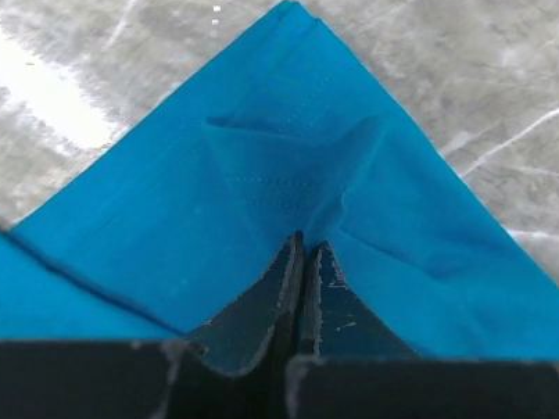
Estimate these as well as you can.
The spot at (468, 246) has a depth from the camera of 22.4 centimetres.
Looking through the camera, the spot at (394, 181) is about 21.0 centimetres away.
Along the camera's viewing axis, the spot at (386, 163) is 20.7 centimetres out.
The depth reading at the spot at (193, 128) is 19.8 centimetres.
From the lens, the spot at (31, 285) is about 20.8 centimetres away.
